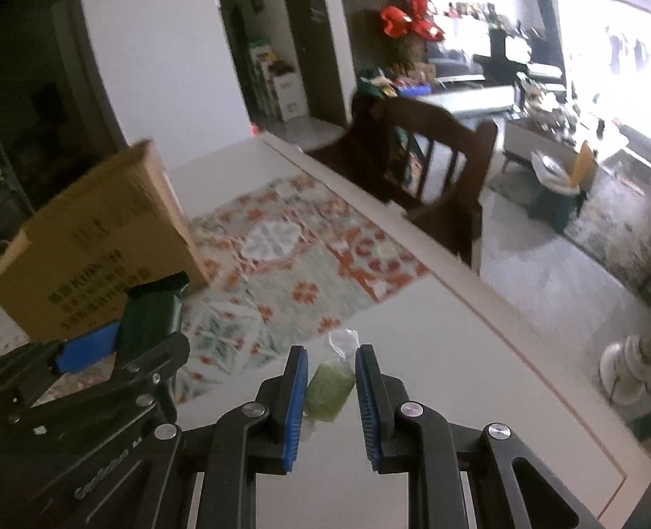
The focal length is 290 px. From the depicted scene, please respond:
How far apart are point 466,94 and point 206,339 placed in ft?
9.655

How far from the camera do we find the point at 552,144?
1.193 metres

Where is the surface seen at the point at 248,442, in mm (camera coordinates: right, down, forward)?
(-19, 44, 61)

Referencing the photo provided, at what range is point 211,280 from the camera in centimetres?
30.4

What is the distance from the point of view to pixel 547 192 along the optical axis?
1.200 meters

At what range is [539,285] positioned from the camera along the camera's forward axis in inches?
40.76

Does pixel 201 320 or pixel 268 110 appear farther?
pixel 268 110

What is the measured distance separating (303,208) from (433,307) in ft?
0.695

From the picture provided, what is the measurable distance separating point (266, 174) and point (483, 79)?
339.0 centimetres

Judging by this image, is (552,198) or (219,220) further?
(552,198)

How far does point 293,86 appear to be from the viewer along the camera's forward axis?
3.053 m

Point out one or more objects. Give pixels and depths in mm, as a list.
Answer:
- box [98, 252]: 207 mm
- small light green wrapped snack [330, 390]: 118 mm
- white table [494, 342]: 195 mm

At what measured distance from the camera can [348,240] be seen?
0.311m

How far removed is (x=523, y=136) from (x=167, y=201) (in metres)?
1.889

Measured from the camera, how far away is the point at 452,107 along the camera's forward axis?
7.289 ft

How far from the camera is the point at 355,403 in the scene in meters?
0.186

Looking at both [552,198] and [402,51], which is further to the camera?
[402,51]

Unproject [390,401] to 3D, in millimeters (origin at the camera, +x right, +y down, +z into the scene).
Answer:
(18, 39, 76)
